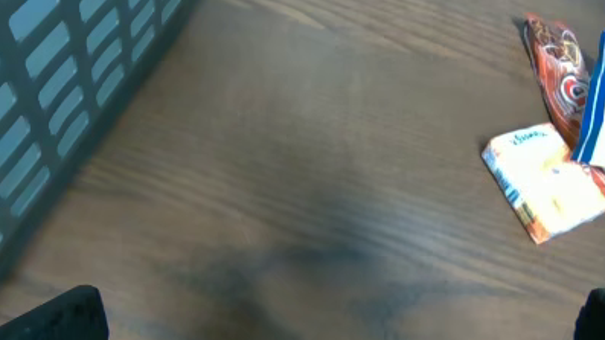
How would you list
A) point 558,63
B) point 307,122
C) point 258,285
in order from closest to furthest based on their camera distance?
point 258,285, point 307,122, point 558,63

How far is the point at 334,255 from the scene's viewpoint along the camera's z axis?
0.306m

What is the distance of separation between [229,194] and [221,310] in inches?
2.79

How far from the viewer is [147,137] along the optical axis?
0.328 meters

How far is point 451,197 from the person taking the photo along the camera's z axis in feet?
1.100

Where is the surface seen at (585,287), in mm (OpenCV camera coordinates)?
(186, 77, 315)

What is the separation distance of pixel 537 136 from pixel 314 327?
0.199 metres

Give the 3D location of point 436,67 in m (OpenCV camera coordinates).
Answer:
(0.109, -0.083, 0.389)

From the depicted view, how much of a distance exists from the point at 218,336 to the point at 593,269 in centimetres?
24.6

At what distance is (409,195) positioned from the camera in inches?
13.06

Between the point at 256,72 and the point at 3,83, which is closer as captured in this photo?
the point at 3,83

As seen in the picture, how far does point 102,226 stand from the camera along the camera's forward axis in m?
0.298

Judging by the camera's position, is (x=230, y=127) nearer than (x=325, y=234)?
No

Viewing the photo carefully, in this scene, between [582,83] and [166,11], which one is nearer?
[166,11]

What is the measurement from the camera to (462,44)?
15.95 inches

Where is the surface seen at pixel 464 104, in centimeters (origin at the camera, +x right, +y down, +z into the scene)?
(12.6, -5.1, 37.4)

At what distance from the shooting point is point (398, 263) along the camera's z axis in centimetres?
30.9

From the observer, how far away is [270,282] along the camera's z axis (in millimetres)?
294

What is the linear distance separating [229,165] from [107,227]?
3.17 inches

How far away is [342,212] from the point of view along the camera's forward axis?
32.0 cm

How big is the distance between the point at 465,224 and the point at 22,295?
0.865 ft

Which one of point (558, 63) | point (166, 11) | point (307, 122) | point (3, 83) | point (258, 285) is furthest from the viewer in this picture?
point (558, 63)

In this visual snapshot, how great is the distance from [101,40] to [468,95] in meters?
0.265
